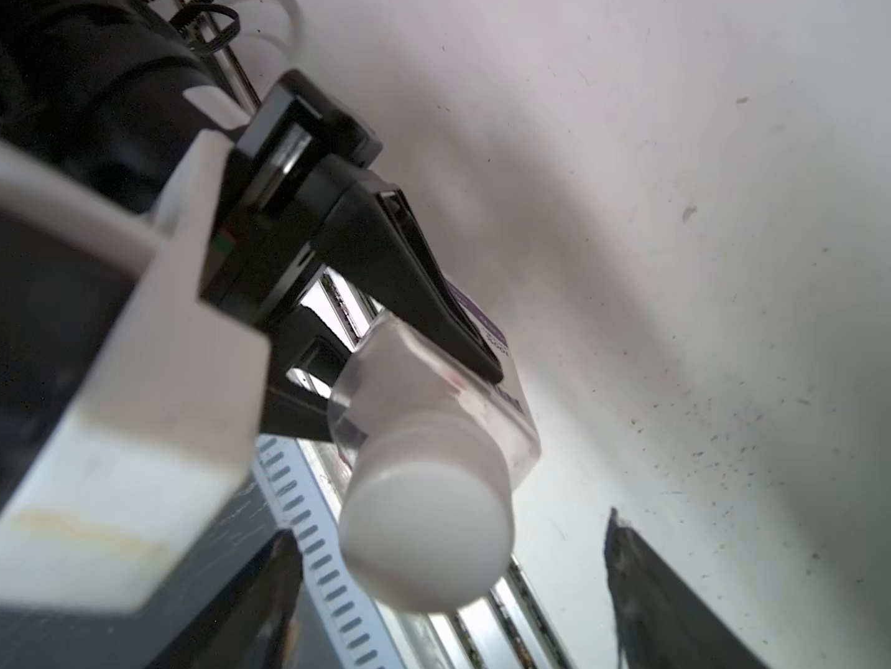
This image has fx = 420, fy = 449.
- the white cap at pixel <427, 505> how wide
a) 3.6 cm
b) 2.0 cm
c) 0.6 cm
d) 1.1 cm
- a) 3.6 cm
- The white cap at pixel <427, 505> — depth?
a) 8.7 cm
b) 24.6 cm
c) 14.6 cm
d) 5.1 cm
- a) 8.7 cm
